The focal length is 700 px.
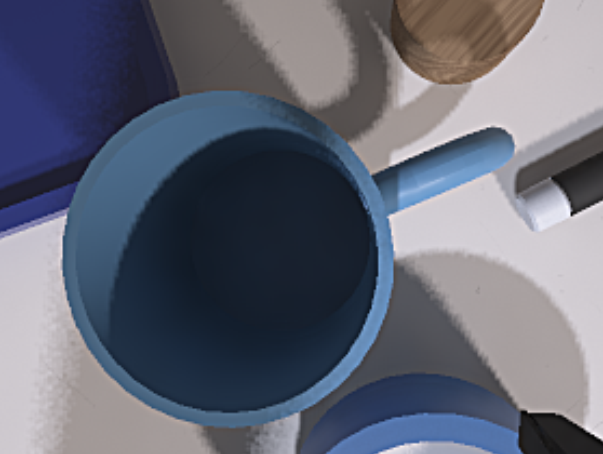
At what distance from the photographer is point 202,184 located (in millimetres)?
230

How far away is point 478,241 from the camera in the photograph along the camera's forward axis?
237 mm

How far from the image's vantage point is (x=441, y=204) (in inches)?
9.34

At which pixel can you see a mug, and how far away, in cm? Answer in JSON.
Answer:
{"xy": [243, 254], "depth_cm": 23.9}

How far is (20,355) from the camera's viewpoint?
251mm

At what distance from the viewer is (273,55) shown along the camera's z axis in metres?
0.241

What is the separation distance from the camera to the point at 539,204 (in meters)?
0.221

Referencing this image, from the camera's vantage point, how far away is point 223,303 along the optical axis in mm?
240

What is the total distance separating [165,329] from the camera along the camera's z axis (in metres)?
0.180
